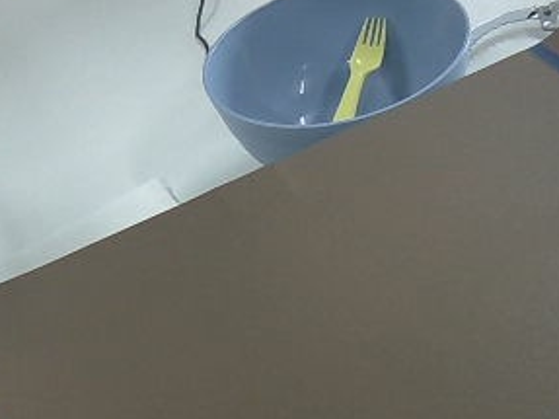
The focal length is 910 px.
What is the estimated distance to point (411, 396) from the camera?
15.97 inches

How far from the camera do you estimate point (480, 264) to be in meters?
0.46

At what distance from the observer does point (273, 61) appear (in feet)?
2.36

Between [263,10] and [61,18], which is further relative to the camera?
[61,18]

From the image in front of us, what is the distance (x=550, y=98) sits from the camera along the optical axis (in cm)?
54.6

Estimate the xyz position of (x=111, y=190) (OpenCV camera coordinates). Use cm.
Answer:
(-13.8, -1.5, 75.9)

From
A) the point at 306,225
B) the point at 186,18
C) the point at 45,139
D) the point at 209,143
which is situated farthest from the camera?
the point at 186,18

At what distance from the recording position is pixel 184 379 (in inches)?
17.54

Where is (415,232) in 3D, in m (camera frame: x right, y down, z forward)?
(0.073, 0.013, 0.486)

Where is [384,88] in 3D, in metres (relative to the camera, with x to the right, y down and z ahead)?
(0.083, -0.094, 0.717)

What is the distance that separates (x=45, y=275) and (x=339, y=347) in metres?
0.19

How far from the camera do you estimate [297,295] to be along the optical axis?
47.1 centimetres

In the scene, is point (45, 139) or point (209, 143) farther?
point (45, 139)

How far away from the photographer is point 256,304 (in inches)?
18.61

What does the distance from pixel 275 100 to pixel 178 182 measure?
10.6 centimetres

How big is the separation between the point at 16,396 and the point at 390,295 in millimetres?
197

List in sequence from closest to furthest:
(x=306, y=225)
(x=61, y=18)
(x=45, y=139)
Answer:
(x=306, y=225) → (x=45, y=139) → (x=61, y=18)

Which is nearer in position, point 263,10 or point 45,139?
point 263,10

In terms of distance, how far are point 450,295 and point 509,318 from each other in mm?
33

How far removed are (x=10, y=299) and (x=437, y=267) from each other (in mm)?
242

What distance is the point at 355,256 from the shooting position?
0.48 metres

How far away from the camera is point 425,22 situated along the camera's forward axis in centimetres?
69.2

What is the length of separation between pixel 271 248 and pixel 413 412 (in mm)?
140
